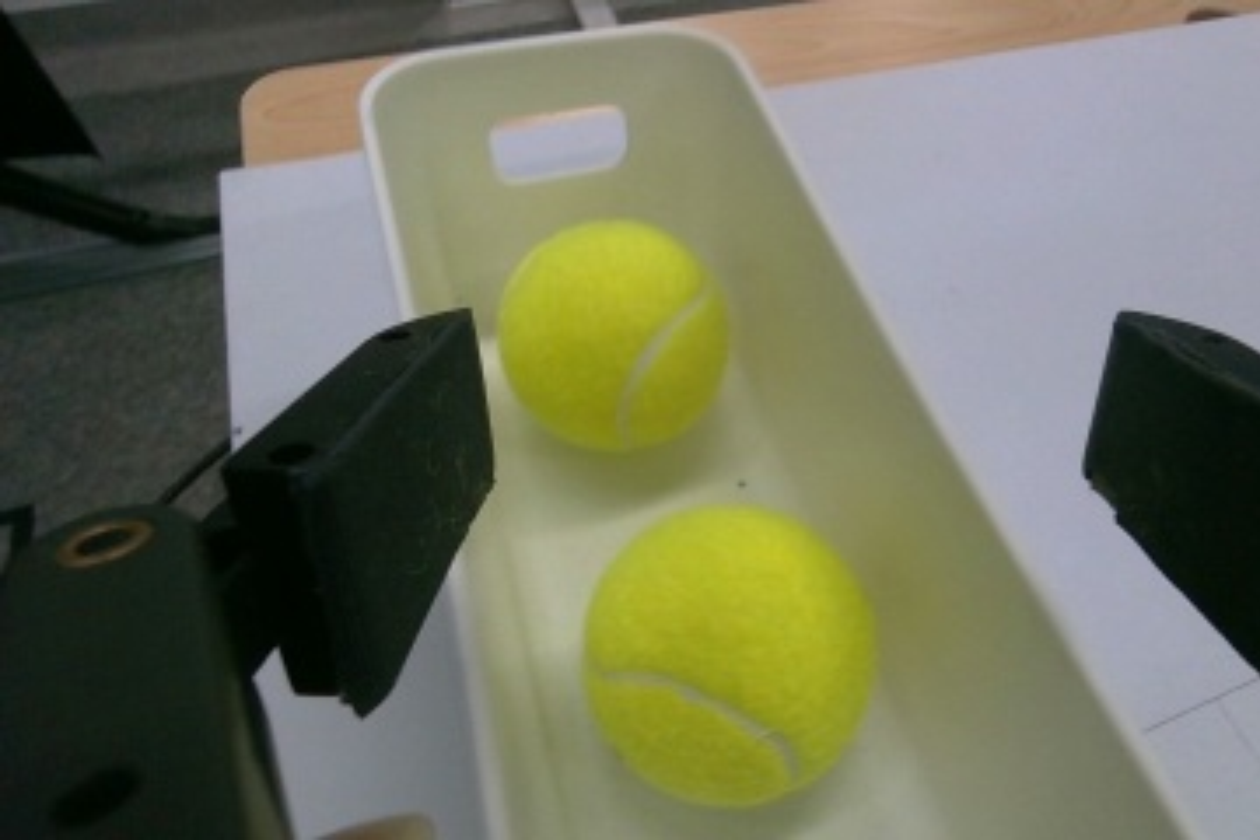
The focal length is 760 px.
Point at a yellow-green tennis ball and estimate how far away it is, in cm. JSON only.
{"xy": [729, 670], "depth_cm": 15.8}
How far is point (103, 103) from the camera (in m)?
1.307
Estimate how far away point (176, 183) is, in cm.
122.1
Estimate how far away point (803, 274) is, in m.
0.190
